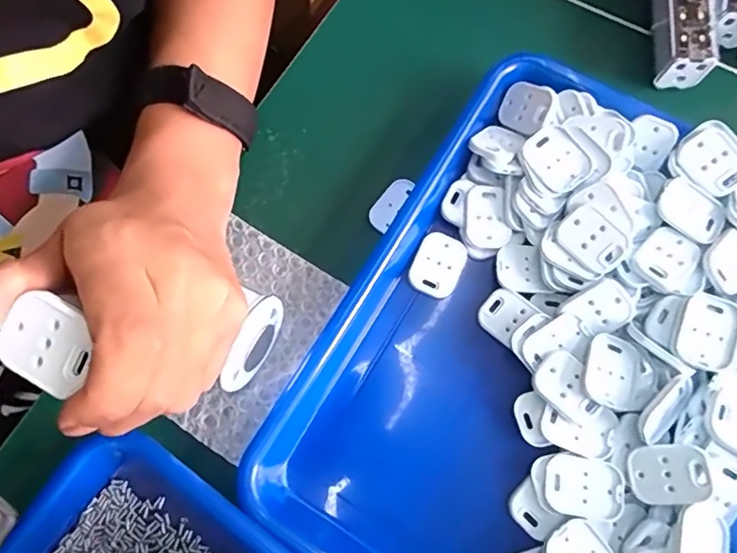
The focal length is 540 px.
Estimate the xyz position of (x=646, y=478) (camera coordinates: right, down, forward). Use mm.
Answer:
(147, 107, 286)

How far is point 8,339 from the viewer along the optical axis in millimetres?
189

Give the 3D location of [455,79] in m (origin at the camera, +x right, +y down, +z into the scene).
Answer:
(0.073, -0.165, 0.451)

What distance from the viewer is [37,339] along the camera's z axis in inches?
7.32

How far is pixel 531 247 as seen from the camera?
1.084 ft

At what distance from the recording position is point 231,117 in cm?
28.4

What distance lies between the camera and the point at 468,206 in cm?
33.7

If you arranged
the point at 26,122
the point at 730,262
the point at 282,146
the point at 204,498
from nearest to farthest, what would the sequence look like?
the point at 26,122 → the point at 204,498 → the point at 730,262 → the point at 282,146

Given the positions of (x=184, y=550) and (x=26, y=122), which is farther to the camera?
(x=184, y=550)

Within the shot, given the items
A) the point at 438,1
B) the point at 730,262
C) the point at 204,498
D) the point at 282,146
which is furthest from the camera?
the point at 438,1

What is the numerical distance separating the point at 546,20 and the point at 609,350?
268 millimetres

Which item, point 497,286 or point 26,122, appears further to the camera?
point 497,286

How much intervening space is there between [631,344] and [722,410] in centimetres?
5.3

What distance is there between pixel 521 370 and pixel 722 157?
0.572 ft

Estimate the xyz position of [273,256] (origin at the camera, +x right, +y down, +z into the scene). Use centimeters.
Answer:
(-6.1, -1.3, 34.6)

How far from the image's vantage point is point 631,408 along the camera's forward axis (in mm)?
299

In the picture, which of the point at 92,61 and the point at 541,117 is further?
the point at 541,117

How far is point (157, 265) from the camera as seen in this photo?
7.95 inches

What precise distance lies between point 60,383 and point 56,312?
25 millimetres

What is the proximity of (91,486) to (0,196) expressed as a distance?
0.176m

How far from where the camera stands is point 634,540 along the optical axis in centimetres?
27.7

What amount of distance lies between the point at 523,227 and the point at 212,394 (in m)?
0.213

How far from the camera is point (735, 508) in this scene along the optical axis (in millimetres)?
278
